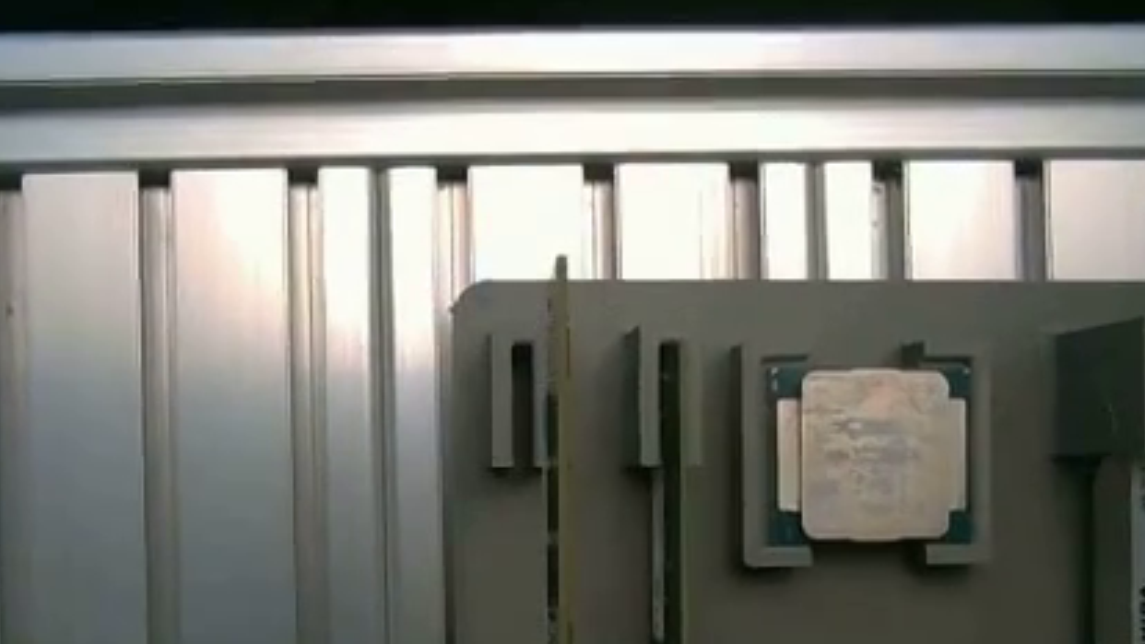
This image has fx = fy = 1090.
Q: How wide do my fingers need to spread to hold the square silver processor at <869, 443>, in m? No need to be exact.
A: Around 0.05 m, I'd say.
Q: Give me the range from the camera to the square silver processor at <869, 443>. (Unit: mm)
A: The camera is 275 mm from the square silver processor at <869, 443>.
